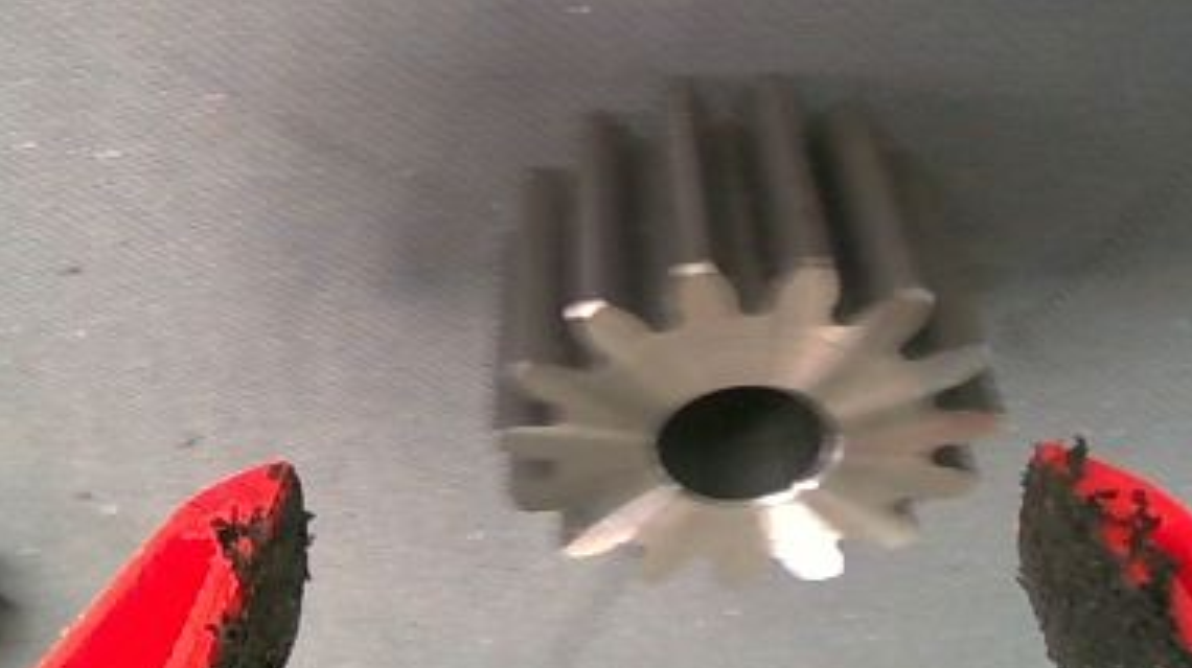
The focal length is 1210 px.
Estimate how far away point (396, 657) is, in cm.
16.5
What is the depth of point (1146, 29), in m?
0.104
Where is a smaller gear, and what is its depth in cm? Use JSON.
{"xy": [748, 346], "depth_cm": 9.2}
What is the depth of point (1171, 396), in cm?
13.3
